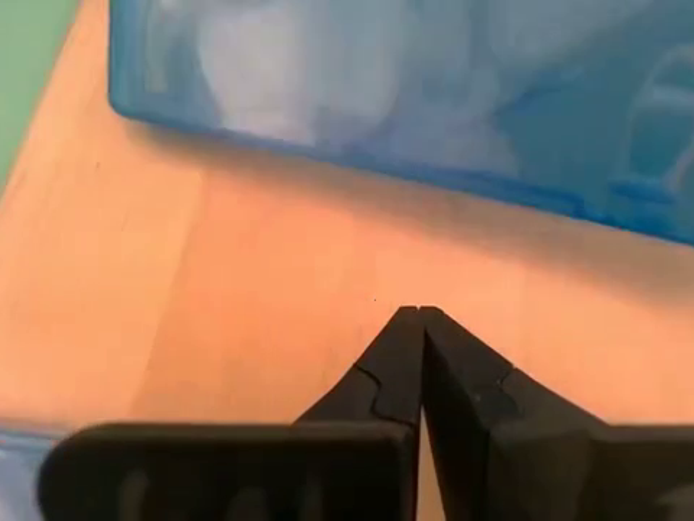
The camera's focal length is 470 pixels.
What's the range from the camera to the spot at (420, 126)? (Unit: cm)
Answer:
around 11.4 cm
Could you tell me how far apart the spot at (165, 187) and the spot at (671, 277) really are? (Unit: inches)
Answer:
around 5.4 in
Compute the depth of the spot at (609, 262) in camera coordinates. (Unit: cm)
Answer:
around 11.3 cm
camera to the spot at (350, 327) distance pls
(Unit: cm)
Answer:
around 11.6 cm
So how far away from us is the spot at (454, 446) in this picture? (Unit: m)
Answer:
around 0.075 m
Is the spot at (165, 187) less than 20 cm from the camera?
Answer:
yep
